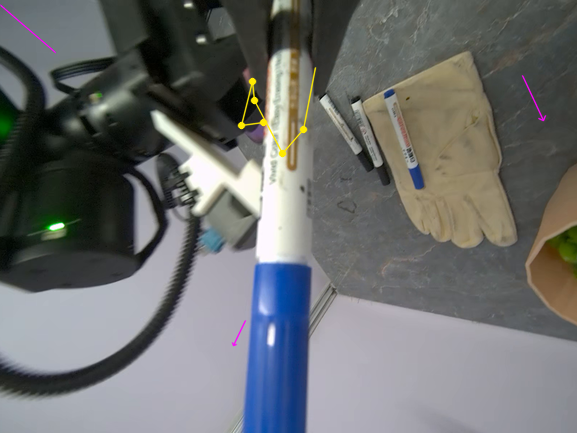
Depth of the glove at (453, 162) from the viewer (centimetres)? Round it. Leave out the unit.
31
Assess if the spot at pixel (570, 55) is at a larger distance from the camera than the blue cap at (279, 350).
yes
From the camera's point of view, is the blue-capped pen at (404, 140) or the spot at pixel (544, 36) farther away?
blue-capped pen at (404, 140)
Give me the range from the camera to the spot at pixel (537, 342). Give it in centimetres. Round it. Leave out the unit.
38
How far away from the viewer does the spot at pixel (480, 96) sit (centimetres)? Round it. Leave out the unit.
25
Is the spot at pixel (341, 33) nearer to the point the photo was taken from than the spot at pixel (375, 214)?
yes
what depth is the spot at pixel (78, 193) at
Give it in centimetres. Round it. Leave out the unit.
14
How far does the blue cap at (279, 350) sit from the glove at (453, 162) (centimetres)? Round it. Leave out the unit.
35
